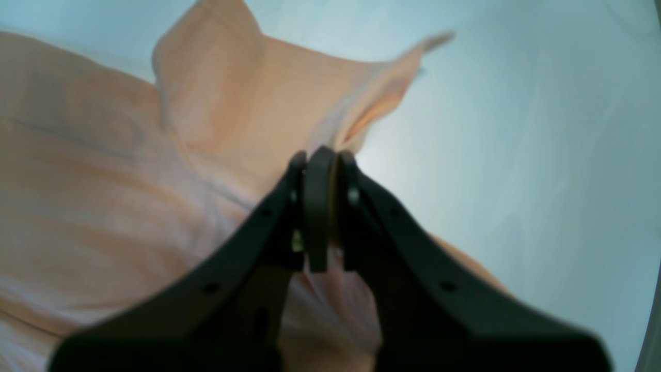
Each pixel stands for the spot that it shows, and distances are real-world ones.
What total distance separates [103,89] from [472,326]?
0.758ft

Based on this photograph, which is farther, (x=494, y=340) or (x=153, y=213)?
(x=153, y=213)

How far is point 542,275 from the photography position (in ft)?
0.717

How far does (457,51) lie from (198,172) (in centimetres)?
20.4

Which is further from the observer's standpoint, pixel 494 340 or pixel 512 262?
pixel 512 262

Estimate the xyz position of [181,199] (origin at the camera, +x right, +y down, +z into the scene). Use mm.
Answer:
(-92, 8, 174)

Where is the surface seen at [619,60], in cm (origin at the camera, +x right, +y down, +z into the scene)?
(23.7, -10.4, 22.8)

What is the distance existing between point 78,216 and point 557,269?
0.338 meters

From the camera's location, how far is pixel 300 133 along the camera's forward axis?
18.3cm

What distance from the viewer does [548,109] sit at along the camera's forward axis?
8.71 inches

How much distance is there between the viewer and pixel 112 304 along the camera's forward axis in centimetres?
16.7

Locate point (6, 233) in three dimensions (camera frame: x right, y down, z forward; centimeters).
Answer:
(-19.4, 2.8, 16.5)

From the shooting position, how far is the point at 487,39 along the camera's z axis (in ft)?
0.710

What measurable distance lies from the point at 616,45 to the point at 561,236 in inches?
6.47

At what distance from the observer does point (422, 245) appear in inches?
2.78

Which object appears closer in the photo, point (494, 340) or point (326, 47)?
point (494, 340)

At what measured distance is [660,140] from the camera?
23.2 cm

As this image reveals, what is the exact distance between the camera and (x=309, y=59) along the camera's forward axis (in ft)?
0.654

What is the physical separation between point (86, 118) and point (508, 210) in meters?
0.298

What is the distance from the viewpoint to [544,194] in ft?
0.726

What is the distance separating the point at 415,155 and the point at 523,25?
0.449 ft
